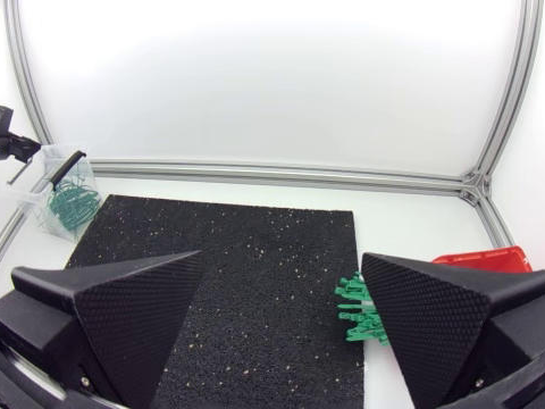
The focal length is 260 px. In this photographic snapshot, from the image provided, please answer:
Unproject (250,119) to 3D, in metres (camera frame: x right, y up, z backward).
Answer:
(-0.050, 0.184, -0.543)

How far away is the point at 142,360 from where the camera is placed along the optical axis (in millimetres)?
61

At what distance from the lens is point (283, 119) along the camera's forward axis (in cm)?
53.3

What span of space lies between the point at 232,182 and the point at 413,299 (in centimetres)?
57.1

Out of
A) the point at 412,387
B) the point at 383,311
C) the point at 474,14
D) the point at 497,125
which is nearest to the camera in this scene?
the point at 412,387

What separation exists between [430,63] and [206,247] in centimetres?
57.2

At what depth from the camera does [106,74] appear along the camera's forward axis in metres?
0.479

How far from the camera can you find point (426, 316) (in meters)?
0.058

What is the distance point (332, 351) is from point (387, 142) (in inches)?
17.65

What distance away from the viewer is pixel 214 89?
0.499m

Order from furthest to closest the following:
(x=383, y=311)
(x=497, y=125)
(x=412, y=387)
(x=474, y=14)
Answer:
(x=497, y=125)
(x=474, y=14)
(x=383, y=311)
(x=412, y=387)

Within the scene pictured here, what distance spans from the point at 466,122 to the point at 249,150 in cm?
52.6

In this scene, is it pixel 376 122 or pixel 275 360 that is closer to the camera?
pixel 275 360

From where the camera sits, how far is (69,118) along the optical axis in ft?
1.904

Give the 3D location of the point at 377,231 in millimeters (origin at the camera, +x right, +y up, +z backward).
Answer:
(212, -56, -492)

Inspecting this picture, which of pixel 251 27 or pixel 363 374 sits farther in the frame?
pixel 251 27

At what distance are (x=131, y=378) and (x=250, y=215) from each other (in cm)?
46.9

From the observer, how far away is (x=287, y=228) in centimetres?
49.4

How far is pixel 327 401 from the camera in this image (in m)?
0.270

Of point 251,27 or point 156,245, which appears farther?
point 156,245

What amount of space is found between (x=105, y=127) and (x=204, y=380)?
0.665 m

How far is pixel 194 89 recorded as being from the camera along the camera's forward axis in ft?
1.646

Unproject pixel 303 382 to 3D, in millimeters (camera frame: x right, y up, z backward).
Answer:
(39, -247, -294)
